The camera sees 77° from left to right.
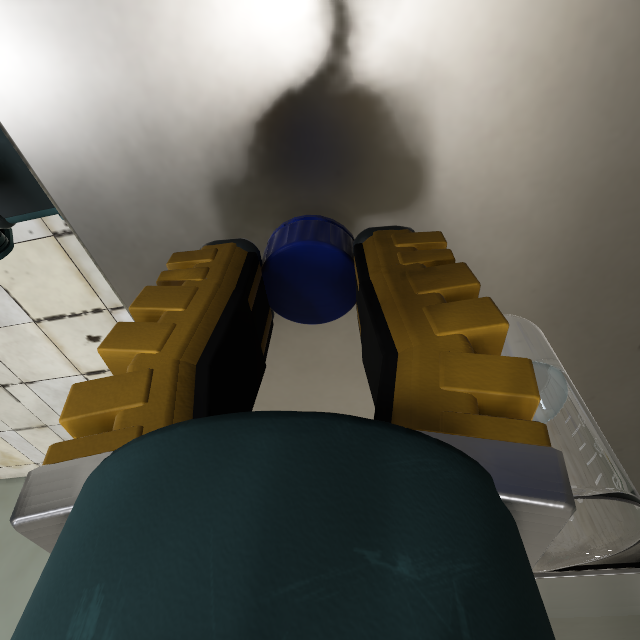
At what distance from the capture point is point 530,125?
0.474ft

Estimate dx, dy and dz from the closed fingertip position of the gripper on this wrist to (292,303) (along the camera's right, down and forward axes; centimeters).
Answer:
(-0.6, 0.1, 0.8)

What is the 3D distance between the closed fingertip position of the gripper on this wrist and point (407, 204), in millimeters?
74

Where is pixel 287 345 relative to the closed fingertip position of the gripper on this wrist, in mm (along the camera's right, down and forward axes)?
(-15, 20, 102)

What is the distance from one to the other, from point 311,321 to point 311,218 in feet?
0.107

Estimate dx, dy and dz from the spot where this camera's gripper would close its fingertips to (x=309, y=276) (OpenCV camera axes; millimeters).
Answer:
(0, -7, 1)

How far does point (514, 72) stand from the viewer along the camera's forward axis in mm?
134

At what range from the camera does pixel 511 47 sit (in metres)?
0.129

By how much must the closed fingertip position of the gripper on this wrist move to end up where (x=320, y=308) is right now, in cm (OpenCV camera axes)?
(0.3, 0.2, 0.9)

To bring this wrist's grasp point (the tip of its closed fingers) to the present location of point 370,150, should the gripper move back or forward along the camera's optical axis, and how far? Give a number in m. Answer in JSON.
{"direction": "forward", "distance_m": 0.033}

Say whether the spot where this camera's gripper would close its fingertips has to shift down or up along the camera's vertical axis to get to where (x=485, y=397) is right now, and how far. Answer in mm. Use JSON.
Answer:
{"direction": "down", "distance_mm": 19}

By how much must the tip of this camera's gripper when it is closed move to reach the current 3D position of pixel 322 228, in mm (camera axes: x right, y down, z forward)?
(4, -21, 1)

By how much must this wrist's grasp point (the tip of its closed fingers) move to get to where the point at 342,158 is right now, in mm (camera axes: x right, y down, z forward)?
(12, -56, 35)

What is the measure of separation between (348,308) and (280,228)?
1.30 inches

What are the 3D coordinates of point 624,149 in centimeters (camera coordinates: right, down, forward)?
(11.4, -6.4, 14.9)

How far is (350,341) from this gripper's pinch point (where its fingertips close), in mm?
103

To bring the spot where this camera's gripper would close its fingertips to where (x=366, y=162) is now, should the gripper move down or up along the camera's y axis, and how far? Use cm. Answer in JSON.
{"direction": "up", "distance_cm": 5.4}

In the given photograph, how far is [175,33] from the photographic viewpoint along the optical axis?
0.419ft

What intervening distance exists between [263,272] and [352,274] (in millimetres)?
26

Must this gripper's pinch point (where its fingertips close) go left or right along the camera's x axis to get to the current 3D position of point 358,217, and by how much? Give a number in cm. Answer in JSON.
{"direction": "right", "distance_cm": 1.9}
